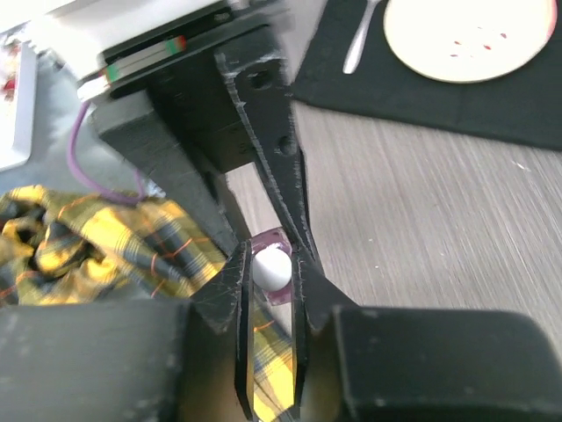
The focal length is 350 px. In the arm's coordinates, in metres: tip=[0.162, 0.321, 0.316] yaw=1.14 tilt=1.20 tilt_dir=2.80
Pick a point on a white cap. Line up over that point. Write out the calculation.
White cap: pixel (272, 265)
Spot straight below the gripper: (275, 252)
Offset right in the picture ≈ 0.006 m
Offset up in the picture ≈ -0.010 m
Picture right, in the arm's axes = (cos(yaw), sin(yaw)) = (cos(1.14), sin(1.14)) = (0.418, 0.909)
Picture up, in the arm's axes = (-sin(yaw), cos(yaw)) = (-0.909, 0.418)
Move = offset right × picture right + offset up × picture up = 0.006 × (0.418, 0.909) + (-0.010) × (-0.909, 0.418) = (0.012, 0.001) m
New position = tip + move = (0.162, 0.321) + (0.012, 0.001) = (0.174, 0.322) m
Length of the move = √(0.012² + 0.001²) = 0.012 m
Lined up to begin with (within 0.02 m)? 0.012 < 0.02, so yes
